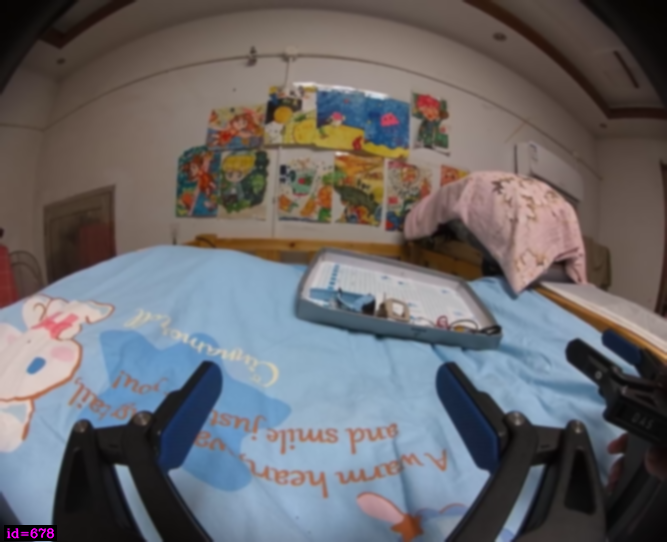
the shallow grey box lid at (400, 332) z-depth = 14 inches
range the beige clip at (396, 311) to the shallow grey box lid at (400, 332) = 2 inches
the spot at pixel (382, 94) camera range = 42 inches
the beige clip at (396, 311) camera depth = 16 inches
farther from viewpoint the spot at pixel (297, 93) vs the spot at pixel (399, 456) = the spot at pixel (297, 93)
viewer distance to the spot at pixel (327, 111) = 42 inches
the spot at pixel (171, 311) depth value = 11 inches
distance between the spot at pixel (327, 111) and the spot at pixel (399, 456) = 54 inches
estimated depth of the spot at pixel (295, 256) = 48 inches
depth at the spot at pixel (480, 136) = 46 inches
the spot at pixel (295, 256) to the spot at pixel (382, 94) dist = 40 inches
